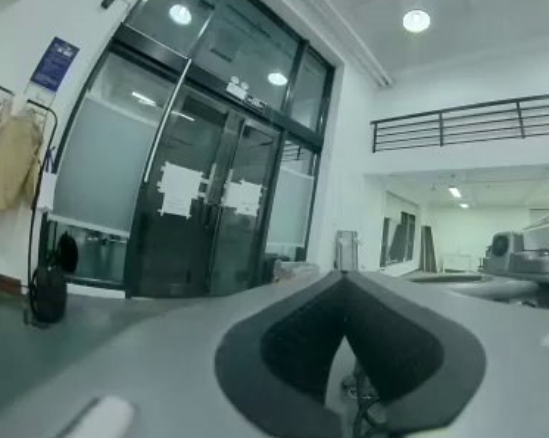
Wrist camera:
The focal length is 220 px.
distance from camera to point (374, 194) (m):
4.7
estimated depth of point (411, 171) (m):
3.5
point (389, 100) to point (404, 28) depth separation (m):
1.3
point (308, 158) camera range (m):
3.9
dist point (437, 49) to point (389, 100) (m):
1.7
